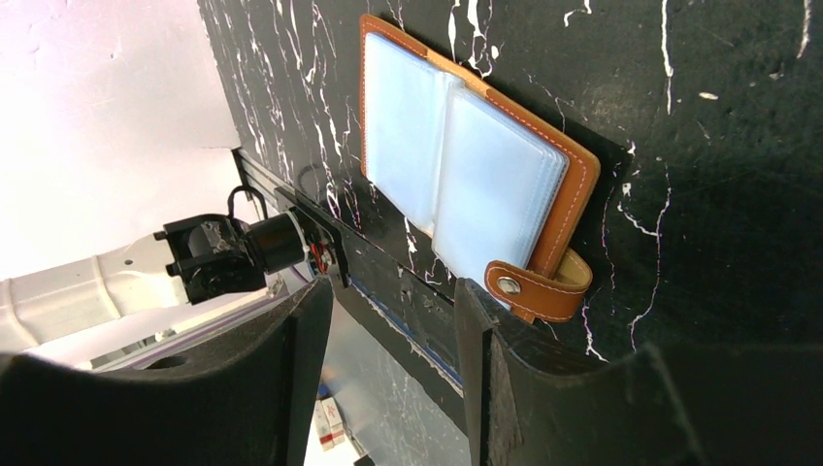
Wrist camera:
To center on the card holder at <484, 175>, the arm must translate right.
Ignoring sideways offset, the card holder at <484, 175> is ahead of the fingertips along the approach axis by 2.0 in.
